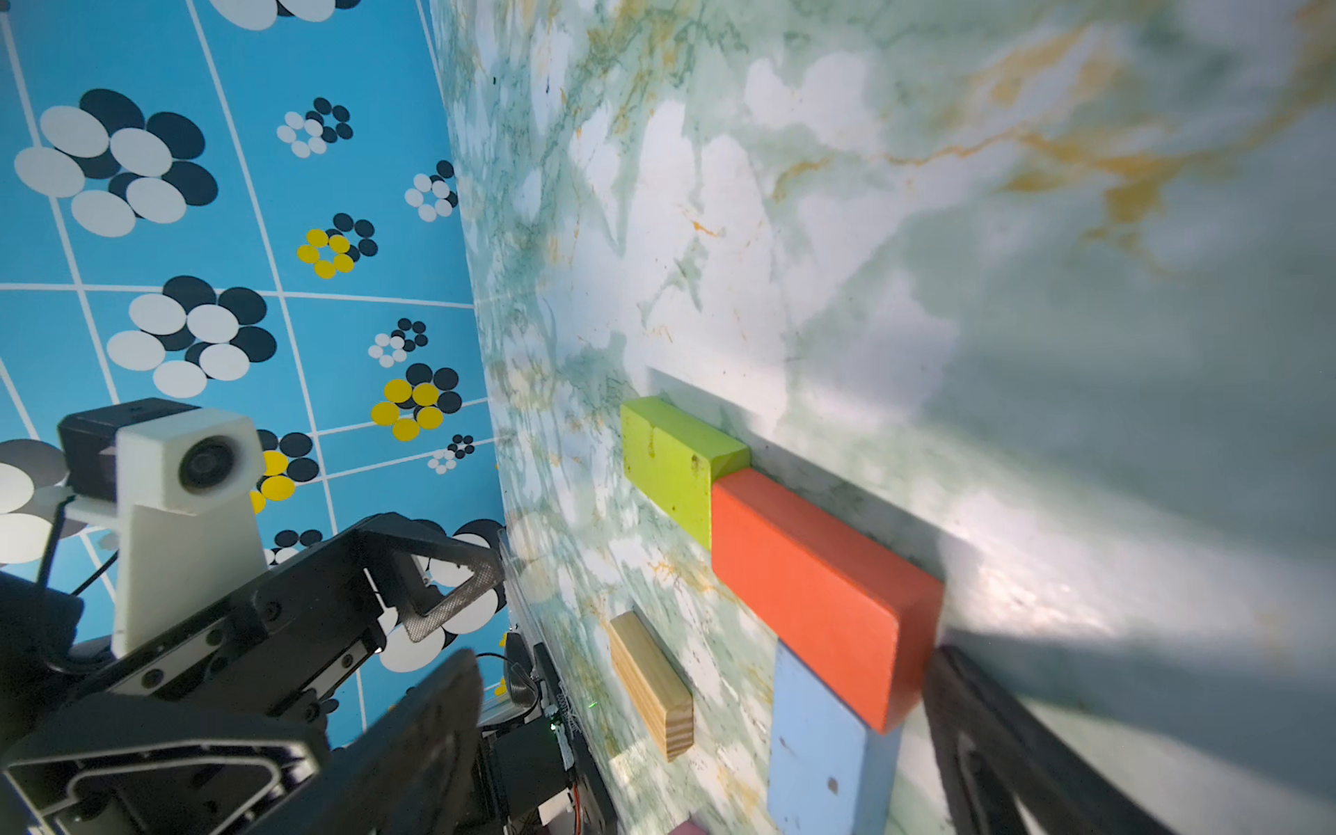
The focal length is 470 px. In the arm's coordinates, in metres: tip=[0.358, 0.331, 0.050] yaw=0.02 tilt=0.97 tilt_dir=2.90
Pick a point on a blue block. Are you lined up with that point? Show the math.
Blue block: pixel (832, 760)
Where the gripper would land if lowered straight down: (785, 624)
Error right in the image ≈ 0.013 m
Error up in the image ≈ -0.025 m
Image right, in the arm's axes = (cos(yaw), sin(yaw)) = (cos(0.02), sin(0.02)) = (1.000, 0.020)
Image up, in the arm's axes = (-sin(yaw), cos(yaw)) = (-0.020, 1.000)
Move = error right · image right + error up · image up = 0.013 · (1.000, 0.020) + (-0.025) · (-0.020, 1.000) = (0.013, -0.025) m
Goal = tip + move = (0.358, 0.331) + (0.013, -0.025) = (0.371, 0.306) m
Length of the move = √(0.013² + (-0.025)²) = 0.028 m
Lined up (within 0.02 m)? 0.028 ≥ 0.02, so no
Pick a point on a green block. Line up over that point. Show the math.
Green block: pixel (679, 454)
Where the gripper would land if lowered straight down: (785, 624)
Error right in the image ≈ -0.047 m
Error up in the image ≈ 0.026 m
Image right, in the arm's axes = (cos(yaw), sin(yaw)) = (cos(0.02), sin(0.02)) = (1.000, 0.020)
Image up, in the arm's axes = (-sin(yaw), cos(yaw)) = (-0.020, 1.000)
Move = error right · image right + error up · image up = -0.047 · (1.000, 0.020) + 0.026 · (-0.020, 1.000) = (-0.048, 0.025) m
Goal = tip + move = (0.358, 0.331) + (-0.048, 0.025) = (0.310, 0.356) m
Length of the move = √((-0.048)² + 0.025²) = 0.054 m
Lined up before moving (within 0.02 m)? 0.054 ≥ 0.02, so no
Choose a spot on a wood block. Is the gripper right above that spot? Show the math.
Wood block: pixel (842, 598)
Where the gripper would land if lowered straight down: (785, 624)
Error right in the image ≈ 0.014 m
Error up in the image ≈ 0.016 m
Image right, in the arm's axes = (cos(yaw), sin(yaw)) = (cos(0.02), sin(0.02)) = (1.000, 0.020)
Image up, in the arm's axes = (-sin(yaw), cos(yaw)) = (-0.020, 1.000)
Move = error right · image right + error up · image up = 0.014 · (1.000, 0.020) + 0.016 · (-0.020, 1.000) = (0.014, 0.016) m
Goal = tip + move = (0.358, 0.331) + (0.014, 0.016) = (0.372, 0.347) m
Length of the move = √(0.014² + 0.016²) = 0.021 m
Lined up (within 0.02 m)? 0.021 ≥ 0.02, so no
